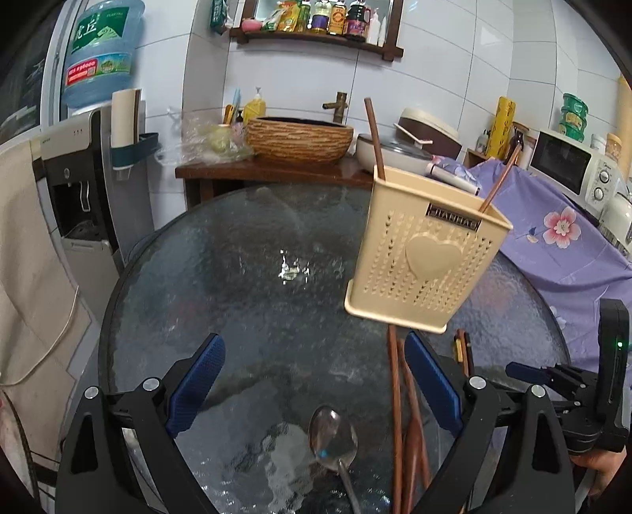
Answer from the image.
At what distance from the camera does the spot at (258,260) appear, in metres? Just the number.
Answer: 0.336
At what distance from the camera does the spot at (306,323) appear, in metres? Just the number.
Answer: 0.259
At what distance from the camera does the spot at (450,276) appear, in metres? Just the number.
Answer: 0.217
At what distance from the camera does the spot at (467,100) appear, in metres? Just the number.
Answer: 0.863
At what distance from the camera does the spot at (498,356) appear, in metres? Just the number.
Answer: 0.238
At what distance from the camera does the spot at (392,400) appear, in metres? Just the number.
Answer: 0.193
